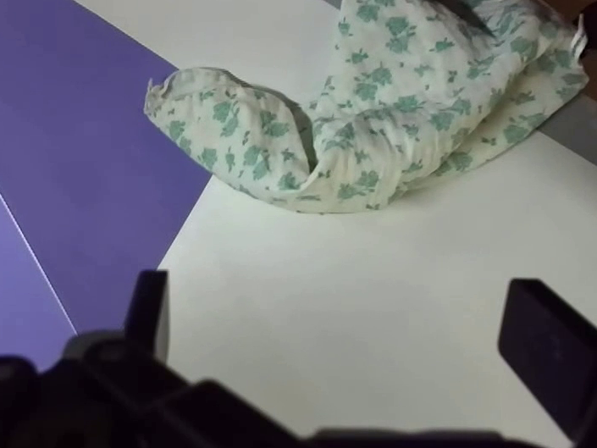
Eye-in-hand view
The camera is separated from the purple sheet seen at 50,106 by 46.4 cm.
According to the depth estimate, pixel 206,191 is 46.0 cm from the camera.
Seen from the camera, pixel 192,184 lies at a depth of 46.1 cm.
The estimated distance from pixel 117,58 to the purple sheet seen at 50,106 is 6.6 cm.
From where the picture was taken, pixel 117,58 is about 45.4 cm away.
